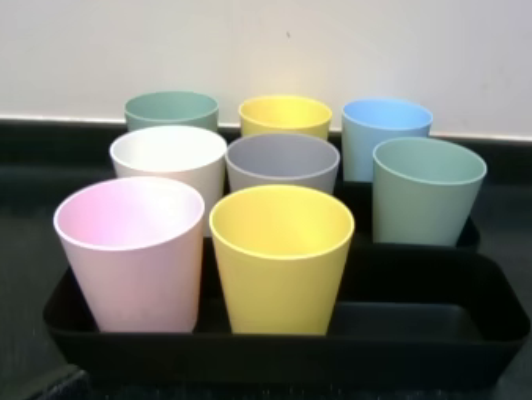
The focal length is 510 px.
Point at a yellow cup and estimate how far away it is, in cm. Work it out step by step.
Location: (282, 225)
Opposite edges: (281, 185), (281, 333)
Apparent span = 333 − 185 = 148 px
Real span ≈ 8.2 cm
Distance = focal length × real span / apparent span = 510 × 8.2 / 148 = 28.3 cm
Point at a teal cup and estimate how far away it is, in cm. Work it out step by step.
Location: (405, 194)
Opposite edges: (373, 191), (477, 191)
Apparent span = 477 − 373 = 104 px
Real span ≈ 6.5 cm
Distance = focal length × real span / apparent span = 510 × 6.5 / 104 = 31.9 cm
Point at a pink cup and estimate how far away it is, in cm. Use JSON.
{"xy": [128, 221], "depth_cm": 28.7}
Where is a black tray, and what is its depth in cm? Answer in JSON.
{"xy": [430, 323], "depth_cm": 33.0}
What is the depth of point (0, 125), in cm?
47.0
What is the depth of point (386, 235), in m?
0.35
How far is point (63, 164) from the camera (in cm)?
49.1
